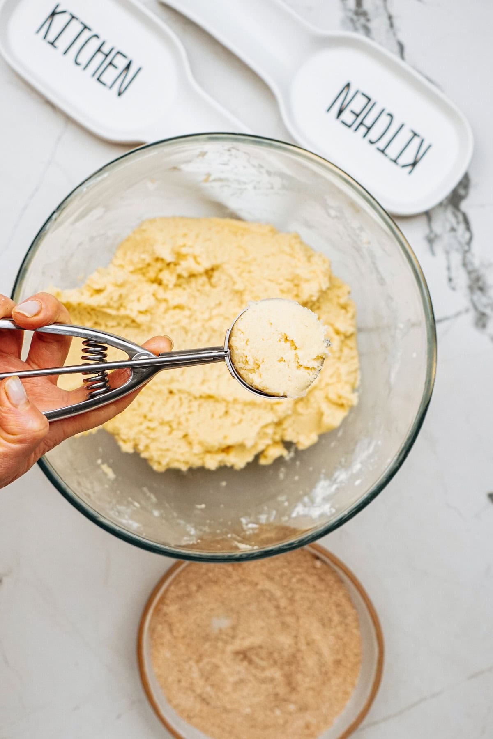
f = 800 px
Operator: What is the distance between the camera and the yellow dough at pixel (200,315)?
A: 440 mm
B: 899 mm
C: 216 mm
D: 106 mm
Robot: A
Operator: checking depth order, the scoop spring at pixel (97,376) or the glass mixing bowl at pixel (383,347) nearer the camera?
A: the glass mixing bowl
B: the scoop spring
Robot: B
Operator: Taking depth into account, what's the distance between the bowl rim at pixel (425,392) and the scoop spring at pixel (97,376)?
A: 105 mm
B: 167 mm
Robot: B
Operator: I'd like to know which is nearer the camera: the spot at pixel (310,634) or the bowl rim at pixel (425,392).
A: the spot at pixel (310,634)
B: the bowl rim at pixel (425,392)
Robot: B
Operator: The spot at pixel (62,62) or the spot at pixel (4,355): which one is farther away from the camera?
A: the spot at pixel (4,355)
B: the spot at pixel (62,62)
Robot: B
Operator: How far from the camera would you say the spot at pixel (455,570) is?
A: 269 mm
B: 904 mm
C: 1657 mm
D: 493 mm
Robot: D
